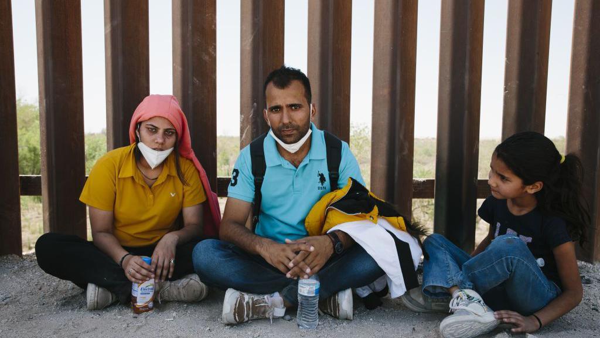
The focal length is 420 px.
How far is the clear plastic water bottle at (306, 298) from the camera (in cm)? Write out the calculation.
Endpoints: (309, 276), (307, 329)
Actual size: about 28.5 cm
Size in the image = sqrt((309 - 307)^2 + (329 - 276)^2) = 53 px
Depth = focal length * actual size / size in the image = 420 * 28.5 / 53 = 225.8 cm
